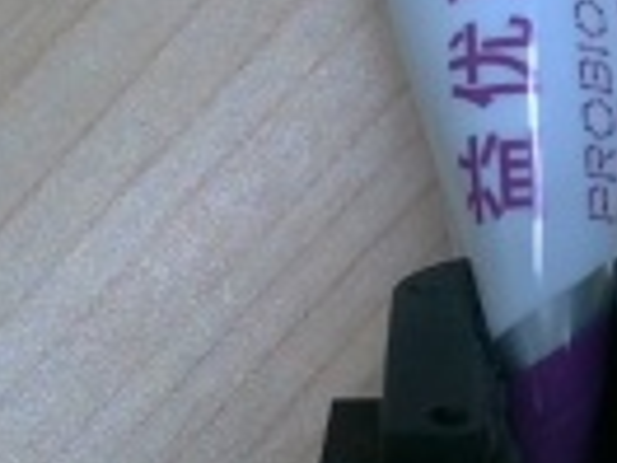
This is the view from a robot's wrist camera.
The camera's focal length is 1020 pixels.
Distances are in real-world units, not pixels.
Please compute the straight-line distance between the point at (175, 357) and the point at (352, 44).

43 mm

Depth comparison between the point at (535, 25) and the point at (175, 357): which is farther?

the point at (175, 357)

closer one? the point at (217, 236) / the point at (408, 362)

the point at (408, 362)

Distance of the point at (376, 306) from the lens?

121 mm

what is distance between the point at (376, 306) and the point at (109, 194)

34 mm

